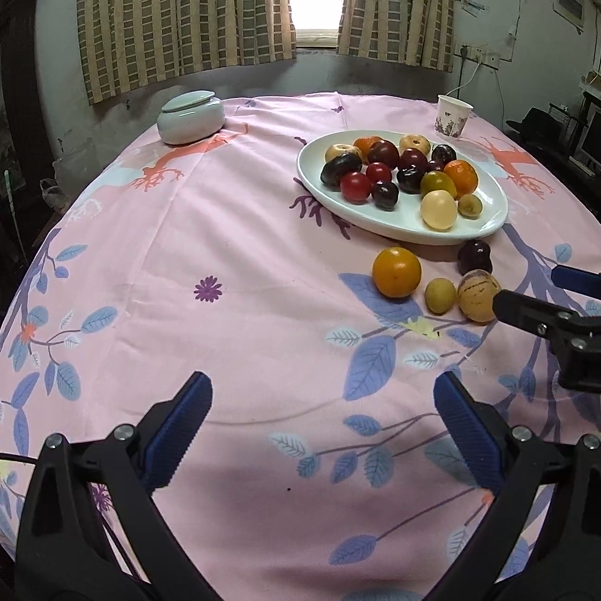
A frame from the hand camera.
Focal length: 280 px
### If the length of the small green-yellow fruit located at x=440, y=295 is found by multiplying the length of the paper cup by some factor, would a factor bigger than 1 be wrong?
yes

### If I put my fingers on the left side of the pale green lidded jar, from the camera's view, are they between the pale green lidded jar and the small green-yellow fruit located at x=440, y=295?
no

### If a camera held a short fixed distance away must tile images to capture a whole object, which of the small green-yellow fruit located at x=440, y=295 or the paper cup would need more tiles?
the paper cup

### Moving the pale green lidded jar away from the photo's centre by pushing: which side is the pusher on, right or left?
right

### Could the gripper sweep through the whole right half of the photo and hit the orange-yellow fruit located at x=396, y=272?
yes

